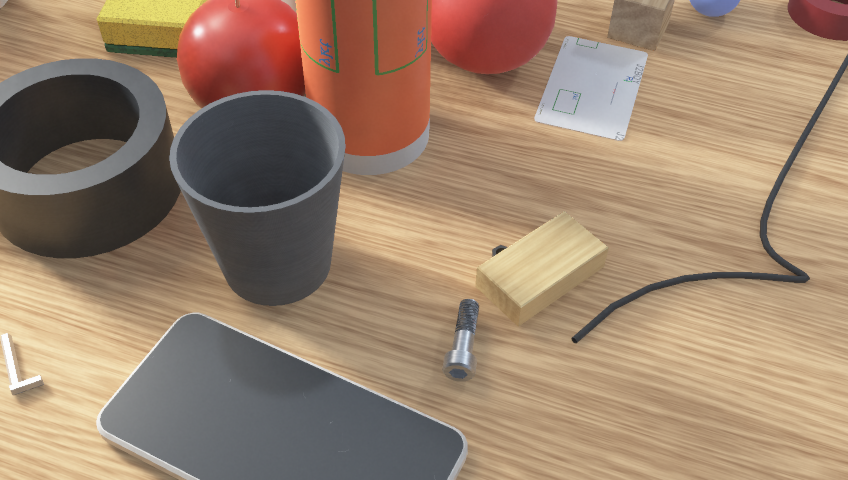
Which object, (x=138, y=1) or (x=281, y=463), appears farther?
(x=138, y=1)

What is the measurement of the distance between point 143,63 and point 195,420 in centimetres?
26.7

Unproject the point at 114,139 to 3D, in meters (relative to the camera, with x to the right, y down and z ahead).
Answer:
(-0.179, -0.058, 0.551)

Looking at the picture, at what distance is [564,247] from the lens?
1.574ft

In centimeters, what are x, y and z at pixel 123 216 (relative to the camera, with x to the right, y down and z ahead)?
(-15.3, -1.2, 48.6)

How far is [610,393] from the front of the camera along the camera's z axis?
444 millimetres

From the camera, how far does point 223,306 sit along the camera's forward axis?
47.5cm

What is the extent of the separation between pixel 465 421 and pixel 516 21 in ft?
0.771

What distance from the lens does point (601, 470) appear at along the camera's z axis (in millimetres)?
419

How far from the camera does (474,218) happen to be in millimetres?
514

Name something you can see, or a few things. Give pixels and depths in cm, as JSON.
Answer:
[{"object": "hex key", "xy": [14, 368], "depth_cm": 44.4}, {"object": "phone", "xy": [266, 416], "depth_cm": 42.5}]

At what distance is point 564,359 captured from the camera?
456 millimetres

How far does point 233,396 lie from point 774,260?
284 mm

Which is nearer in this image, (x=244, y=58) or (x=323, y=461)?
(x=323, y=461)

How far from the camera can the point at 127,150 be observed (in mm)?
477

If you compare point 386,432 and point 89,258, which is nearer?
point 386,432

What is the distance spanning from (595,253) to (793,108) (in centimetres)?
18.9

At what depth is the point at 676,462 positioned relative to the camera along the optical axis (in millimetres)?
422
